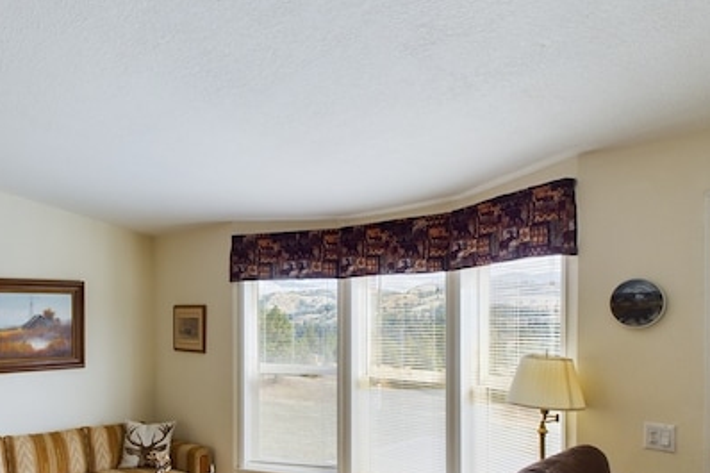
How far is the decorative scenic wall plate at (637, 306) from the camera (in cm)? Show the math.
Edges: (609, 303), (666, 303)
Actual size ≈ 24.3 cm
Apparent size = 666 - 609 = 57 px
Focal length ≈ 580 px
Distance from the camera = focal length × actual size / apparent size = 580 × 24.3 / 57 = 247.3 cm
